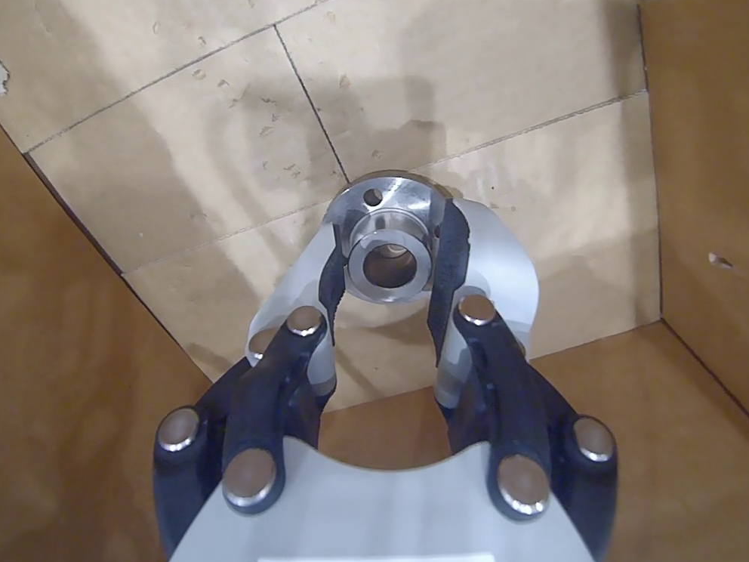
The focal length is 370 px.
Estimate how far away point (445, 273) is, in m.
0.111
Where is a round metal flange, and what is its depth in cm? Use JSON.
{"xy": [386, 216], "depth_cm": 12.7}
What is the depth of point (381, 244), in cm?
12.2
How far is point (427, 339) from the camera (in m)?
0.173
